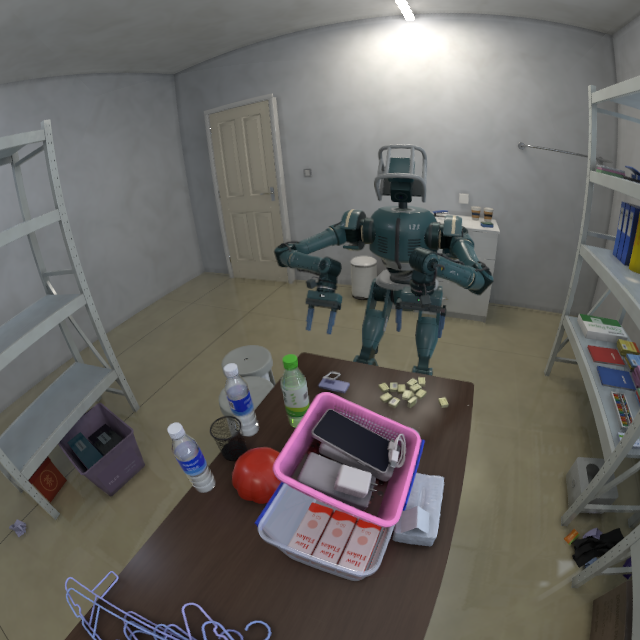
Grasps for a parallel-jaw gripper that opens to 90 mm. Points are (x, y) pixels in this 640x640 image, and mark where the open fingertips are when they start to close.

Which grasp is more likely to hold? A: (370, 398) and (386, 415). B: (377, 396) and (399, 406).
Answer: B

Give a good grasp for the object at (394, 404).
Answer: [[378, 394], [399, 408]]

